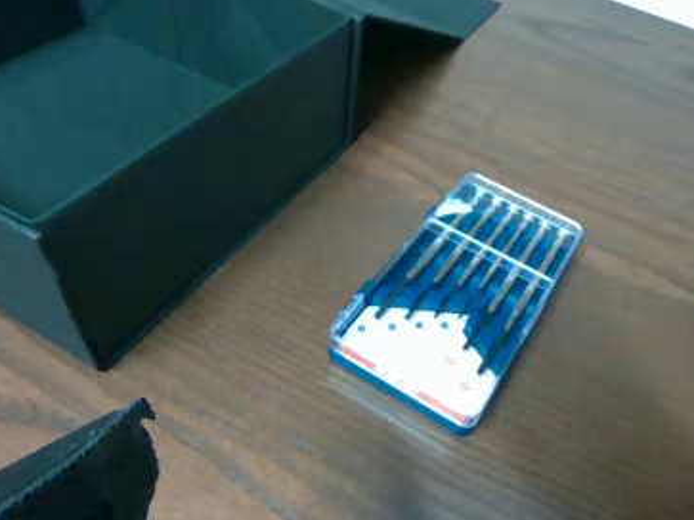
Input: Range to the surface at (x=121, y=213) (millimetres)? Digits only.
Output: 222
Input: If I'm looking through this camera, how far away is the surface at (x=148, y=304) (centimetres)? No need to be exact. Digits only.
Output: 26
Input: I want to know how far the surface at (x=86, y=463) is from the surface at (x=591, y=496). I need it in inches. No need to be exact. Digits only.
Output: 8
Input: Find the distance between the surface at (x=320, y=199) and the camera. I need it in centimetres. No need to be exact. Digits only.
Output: 33
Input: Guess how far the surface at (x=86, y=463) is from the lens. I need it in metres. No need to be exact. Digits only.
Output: 0.09
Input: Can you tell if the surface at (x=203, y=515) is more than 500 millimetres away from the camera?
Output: No
